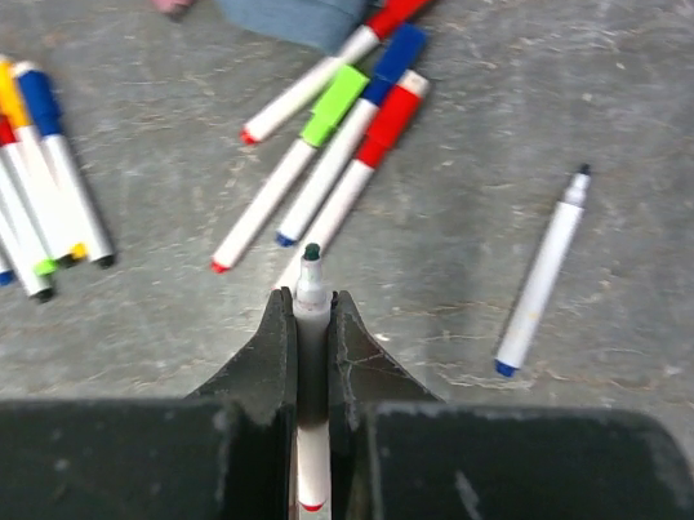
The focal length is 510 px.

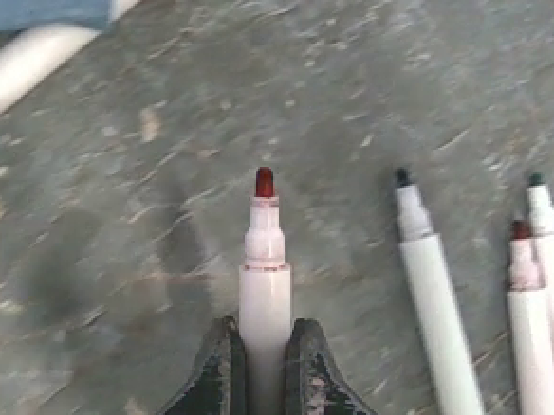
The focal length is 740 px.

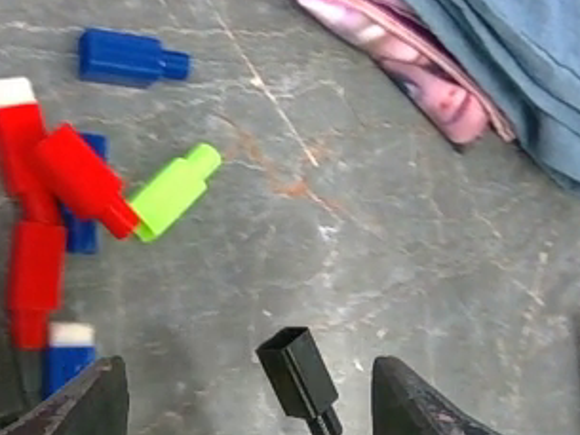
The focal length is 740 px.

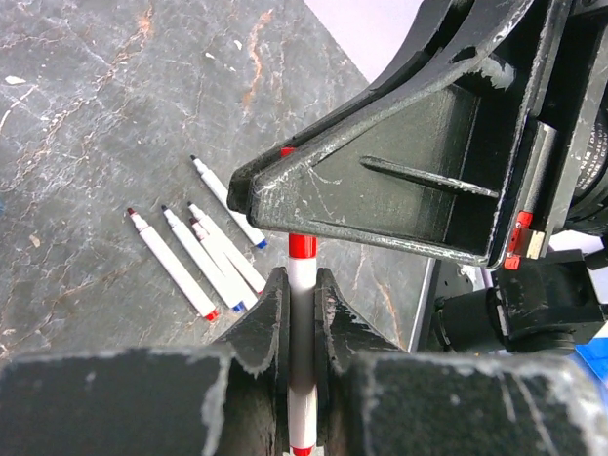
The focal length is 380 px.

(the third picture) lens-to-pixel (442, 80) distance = 0.294 meters
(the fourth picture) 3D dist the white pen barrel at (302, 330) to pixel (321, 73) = 0.409 meters
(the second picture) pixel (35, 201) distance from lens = 0.151 meters
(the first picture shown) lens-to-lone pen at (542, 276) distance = 0.197 meters
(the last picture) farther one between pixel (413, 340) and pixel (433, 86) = pixel (413, 340)
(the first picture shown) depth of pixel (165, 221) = 0.240 meters
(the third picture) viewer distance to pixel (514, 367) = 0.311 meters
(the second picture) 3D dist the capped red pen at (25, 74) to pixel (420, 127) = 0.089 meters
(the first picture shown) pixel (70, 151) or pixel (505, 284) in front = pixel (505, 284)
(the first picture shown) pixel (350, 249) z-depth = 0.220 meters
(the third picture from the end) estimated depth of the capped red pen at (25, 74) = 0.144 meters
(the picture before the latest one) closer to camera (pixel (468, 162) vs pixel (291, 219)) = pixel (291, 219)
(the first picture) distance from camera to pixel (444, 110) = 0.208 meters
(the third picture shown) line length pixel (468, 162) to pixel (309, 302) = 0.102 meters
